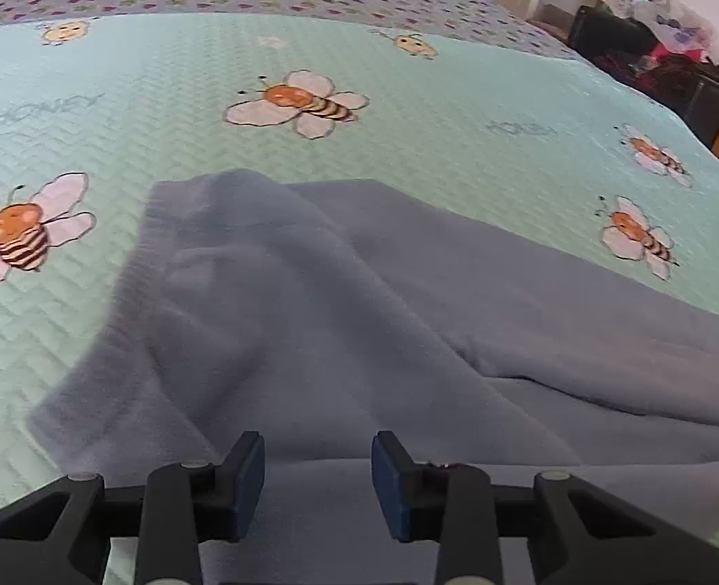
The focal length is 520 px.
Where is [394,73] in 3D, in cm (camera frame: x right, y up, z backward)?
(5.1, 29.6, -65.1)

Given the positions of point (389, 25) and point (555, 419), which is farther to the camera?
point (389, 25)

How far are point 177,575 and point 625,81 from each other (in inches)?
77.30

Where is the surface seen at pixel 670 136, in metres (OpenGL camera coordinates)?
(0.574, 0.288, -0.785)

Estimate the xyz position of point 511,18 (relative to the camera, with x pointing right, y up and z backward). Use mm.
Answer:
(439, 770, -1257)

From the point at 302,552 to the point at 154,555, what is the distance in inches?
4.76

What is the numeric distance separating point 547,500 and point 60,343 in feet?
0.854

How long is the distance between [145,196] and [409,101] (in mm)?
353

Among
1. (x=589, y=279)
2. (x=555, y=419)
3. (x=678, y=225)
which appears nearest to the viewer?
(x=555, y=419)

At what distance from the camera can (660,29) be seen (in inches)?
65.40

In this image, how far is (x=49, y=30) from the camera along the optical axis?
2.003ft

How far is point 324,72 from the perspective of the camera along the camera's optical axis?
1.986 ft

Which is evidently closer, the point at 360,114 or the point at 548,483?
the point at 548,483

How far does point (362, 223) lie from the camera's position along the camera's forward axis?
0.356 meters

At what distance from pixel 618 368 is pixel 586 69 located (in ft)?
3.000

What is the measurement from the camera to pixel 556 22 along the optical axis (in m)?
2.295

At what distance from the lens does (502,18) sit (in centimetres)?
122.2

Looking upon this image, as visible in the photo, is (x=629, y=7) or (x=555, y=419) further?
(x=629, y=7)

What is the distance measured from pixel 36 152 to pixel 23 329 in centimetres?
21.3

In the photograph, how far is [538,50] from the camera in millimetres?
1009

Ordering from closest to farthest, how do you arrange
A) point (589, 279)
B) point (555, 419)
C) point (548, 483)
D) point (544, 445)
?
point (548, 483), point (544, 445), point (555, 419), point (589, 279)

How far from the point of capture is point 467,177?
47.2 centimetres

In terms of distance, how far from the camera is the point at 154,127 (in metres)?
0.431
